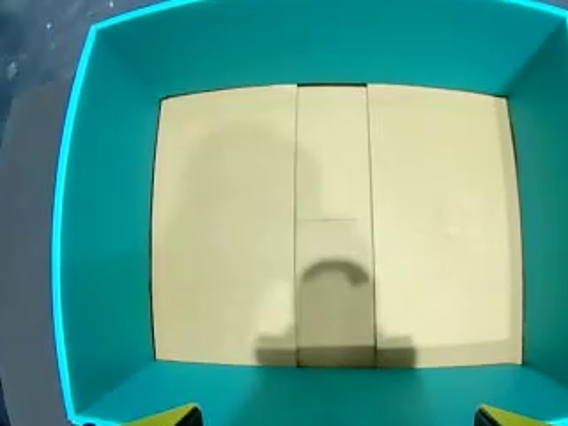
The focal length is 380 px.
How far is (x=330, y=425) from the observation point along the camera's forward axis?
7.73 inches

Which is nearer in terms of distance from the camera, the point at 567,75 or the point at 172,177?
the point at 567,75

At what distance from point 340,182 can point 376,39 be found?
0.131m

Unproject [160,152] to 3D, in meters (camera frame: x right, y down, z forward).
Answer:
(-0.127, -0.064, 0.368)

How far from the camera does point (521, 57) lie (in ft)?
0.847

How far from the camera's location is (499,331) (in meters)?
0.287

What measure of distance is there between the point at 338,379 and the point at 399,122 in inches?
9.26

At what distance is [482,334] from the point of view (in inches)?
11.41

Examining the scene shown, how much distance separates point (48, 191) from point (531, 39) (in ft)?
1.697

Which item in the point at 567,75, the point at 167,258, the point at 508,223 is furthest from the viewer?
the point at 167,258

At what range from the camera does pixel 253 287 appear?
330 mm

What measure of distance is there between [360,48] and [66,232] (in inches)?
10.41

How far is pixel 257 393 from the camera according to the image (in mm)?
253

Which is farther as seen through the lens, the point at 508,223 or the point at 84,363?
the point at 508,223

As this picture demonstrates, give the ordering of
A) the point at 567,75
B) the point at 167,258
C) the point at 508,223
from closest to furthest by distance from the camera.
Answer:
the point at 567,75 → the point at 508,223 → the point at 167,258

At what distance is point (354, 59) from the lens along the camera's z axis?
0.307 meters

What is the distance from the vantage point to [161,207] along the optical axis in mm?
359

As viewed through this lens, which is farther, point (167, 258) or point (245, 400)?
point (167, 258)

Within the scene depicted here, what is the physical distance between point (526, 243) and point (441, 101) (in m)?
0.158

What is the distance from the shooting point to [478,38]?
250mm

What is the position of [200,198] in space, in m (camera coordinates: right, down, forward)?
(-0.079, -0.015, 0.352)

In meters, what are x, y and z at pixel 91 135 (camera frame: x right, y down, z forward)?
(-0.152, -0.065, 0.262)

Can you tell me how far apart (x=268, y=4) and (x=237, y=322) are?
0.870 ft
